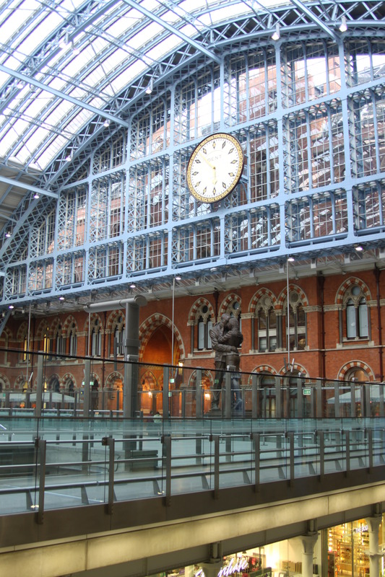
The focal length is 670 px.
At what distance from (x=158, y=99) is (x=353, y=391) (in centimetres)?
3270

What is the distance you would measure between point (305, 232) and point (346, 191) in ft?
11.1

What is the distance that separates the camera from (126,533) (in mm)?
8250

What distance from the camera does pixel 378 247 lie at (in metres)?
32.5

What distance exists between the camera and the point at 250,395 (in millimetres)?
12234

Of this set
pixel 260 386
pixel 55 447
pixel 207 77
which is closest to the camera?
pixel 55 447

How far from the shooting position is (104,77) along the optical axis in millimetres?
42781

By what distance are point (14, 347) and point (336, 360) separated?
97.4ft

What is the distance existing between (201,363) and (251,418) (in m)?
30.8

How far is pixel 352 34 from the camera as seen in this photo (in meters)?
34.0

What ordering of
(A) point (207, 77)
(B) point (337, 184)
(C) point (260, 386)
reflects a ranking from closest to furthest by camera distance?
(C) point (260, 386), (B) point (337, 184), (A) point (207, 77)

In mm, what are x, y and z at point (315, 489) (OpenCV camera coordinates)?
(2163, 3544, 11812)

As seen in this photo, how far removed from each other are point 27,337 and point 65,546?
5093cm

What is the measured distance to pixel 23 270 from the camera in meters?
52.7

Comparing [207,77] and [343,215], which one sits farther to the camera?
[207,77]

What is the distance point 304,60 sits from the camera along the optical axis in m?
36.6

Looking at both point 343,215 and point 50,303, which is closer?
point 343,215

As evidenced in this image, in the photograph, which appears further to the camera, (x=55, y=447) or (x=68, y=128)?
(x=68, y=128)

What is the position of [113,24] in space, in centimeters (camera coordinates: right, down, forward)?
(-456, -1535, 3888)

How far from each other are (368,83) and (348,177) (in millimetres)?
4768

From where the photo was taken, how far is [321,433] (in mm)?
12523

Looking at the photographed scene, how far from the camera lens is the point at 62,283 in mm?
48750

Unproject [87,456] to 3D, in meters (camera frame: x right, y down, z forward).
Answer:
(-1.27, 2.04, 8.09)
